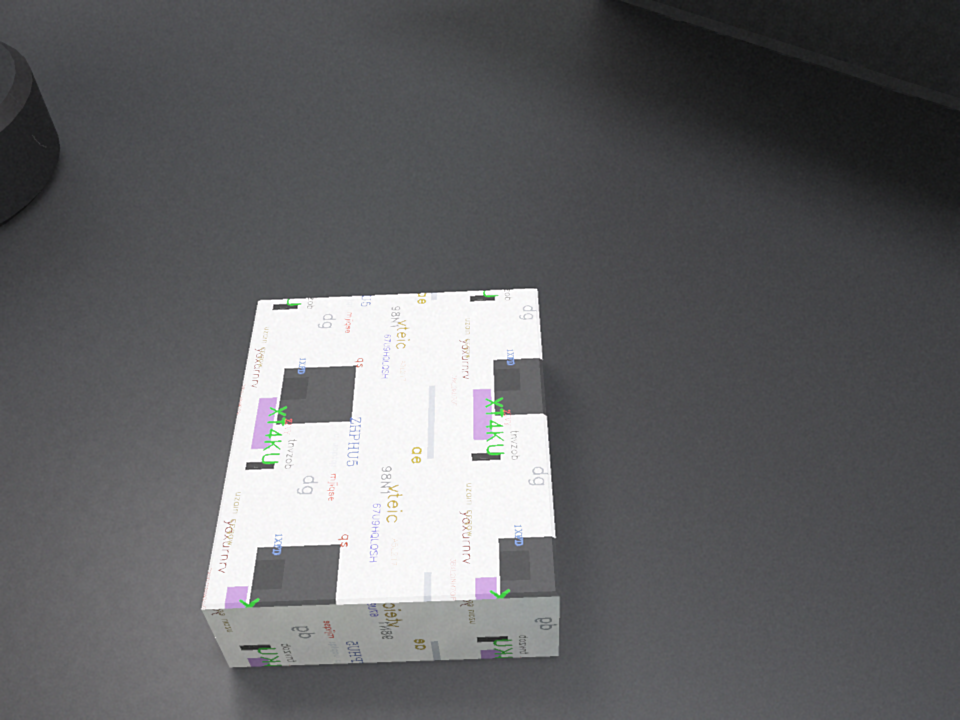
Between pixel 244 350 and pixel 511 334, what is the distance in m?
0.085

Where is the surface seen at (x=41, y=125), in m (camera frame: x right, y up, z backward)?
(-0.146, 0.078, -0.350)

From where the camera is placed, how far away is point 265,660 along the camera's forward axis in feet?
0.763

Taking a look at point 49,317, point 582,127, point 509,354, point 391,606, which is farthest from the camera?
point 582,127

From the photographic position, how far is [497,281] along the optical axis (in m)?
0.317

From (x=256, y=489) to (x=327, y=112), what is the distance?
0.189 metres

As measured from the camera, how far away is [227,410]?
28.7 cm

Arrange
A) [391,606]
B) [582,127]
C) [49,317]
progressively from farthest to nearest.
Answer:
[582,127] > [49,317] > [391,606]

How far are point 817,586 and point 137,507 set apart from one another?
16.7cm

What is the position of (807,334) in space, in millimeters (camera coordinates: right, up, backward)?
(92, 7, -296)

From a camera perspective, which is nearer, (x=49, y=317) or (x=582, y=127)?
(x=49, y=317)

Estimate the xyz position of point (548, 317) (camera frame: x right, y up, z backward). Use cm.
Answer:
(2.0, 1.2, -30.5)

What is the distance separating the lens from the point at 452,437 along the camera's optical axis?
24.2cm

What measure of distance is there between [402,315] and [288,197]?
0.100m

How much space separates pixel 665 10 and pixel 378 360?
0.743ft

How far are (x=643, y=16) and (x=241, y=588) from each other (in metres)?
0.294

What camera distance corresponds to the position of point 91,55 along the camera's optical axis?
416 millimetres

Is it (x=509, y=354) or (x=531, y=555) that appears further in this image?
(x=509, y=354)

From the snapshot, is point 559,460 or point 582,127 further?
point 582,127

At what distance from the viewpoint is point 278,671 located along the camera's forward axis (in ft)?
0.769

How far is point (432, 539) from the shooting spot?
22.3 cm

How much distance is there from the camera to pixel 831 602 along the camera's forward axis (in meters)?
0.240

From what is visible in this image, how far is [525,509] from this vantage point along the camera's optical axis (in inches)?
8.96
